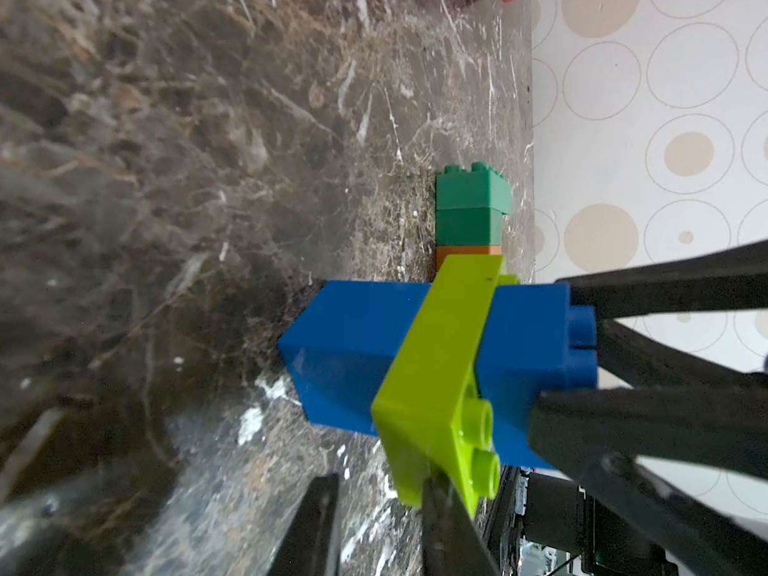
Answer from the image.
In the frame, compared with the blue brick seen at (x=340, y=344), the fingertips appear lower.
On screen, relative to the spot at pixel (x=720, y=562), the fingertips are higher.
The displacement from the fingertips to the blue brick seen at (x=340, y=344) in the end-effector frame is 1.0 centimeters to the left, 1.7 centimeters up and 3.0 centimeters forward.
